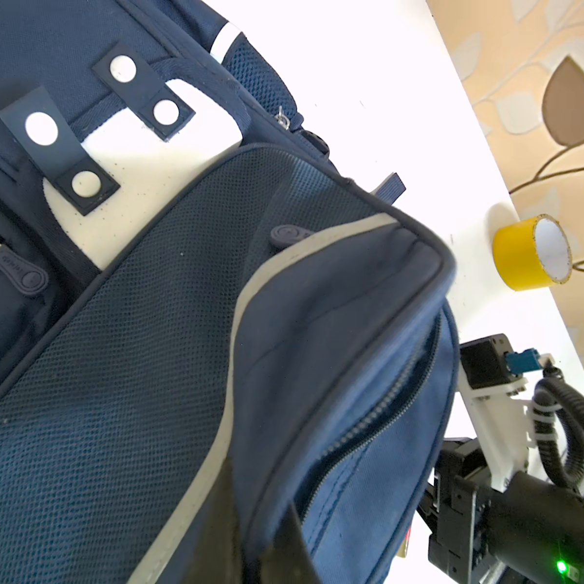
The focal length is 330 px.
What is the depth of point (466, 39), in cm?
52.0
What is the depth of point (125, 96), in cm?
18.7
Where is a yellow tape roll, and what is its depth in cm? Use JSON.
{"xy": [531, 244], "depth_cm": 41.3}
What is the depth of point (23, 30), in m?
0.18
